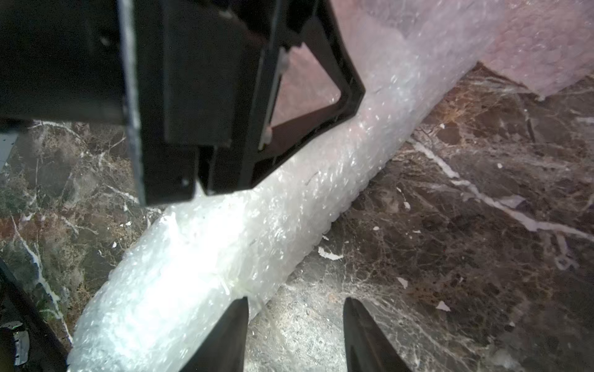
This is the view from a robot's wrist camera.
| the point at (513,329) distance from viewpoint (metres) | 0.132 |
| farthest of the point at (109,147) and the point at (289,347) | point at (109,147) |
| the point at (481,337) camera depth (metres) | 0.136 |
